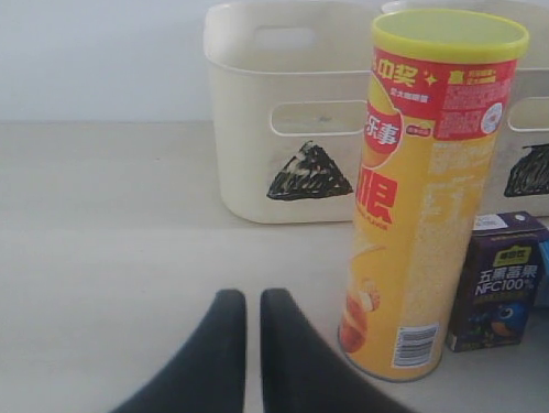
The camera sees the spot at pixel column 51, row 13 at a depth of 60 cm.
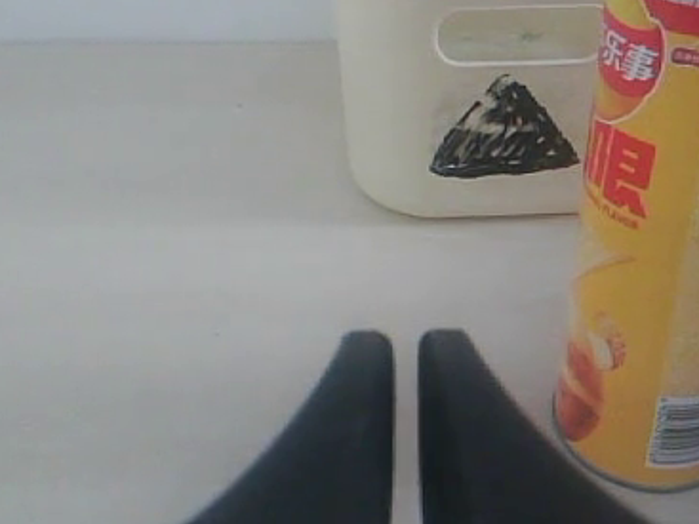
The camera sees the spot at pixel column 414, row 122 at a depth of 44 cm.
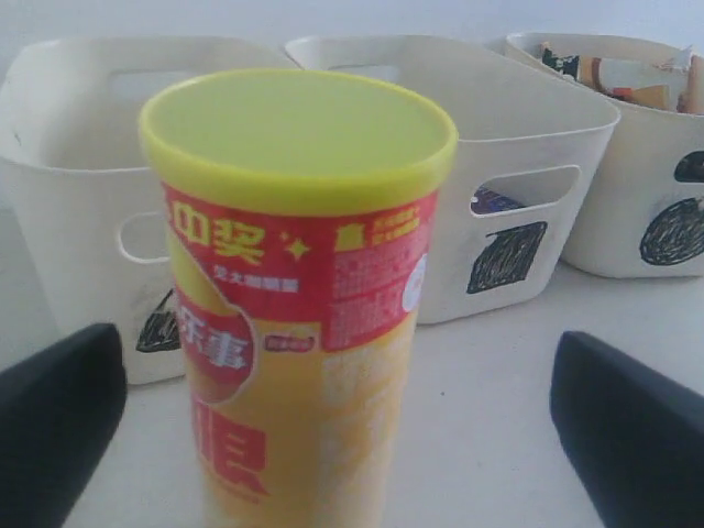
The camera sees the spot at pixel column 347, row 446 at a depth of 14 cm.
